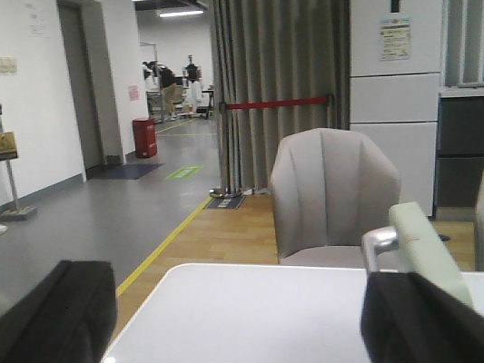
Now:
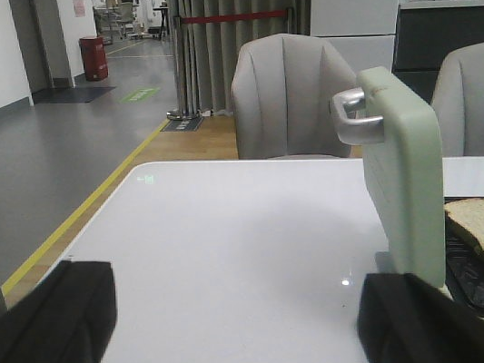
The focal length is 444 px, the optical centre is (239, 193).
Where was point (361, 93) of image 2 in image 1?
[394, 234]
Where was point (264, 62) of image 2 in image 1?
[304, 154]
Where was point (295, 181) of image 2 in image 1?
[331, 294]
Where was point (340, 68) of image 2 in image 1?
[379, 162]
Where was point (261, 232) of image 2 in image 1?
[293, 357]
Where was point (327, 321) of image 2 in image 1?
out of view
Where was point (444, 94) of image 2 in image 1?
out of view
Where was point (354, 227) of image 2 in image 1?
hidden
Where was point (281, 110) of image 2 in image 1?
[321, 200]
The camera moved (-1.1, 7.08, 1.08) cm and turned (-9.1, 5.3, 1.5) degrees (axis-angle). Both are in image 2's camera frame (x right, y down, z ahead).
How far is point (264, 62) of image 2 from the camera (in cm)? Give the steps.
Match in image 1: (304, 154)
Lens distortion: small
Corrected for the turn = (304, 154) rotated by (9.1, -5.3, -1.5) degrees = (262, 81)
Disparity in y = 81 - 62 = 19 px
Pixels from centre = 81 - 193 = -112 px
Depth = (focal length × move down - pixels from centre × move ahead) / disparity = (444 × 7.08 - (-112) × 1.08) / 19 = (3143.52 - (-120.96)) / 19 = 3264.48 / 19 = 171.8 cm
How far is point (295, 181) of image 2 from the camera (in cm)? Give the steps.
Match in image 1: (331, 294)
Lens distortion: small
Corrected for the turn = (331, 294) rotated by (9.1, -5.3, -1.5) degrees = (289, 219)
Disparity in y = 219 - 181 = 38 px
Pixels from centre = 219 - 193 = 26 px
Depth = (focal length × move down - pixels from centre × move ahead) / disparity = (444 × 7.08 - 26 × 1.08) / 38 = (3143.52 - 28.08) / 38 = 3115.44 / 38 = 82.0 cm
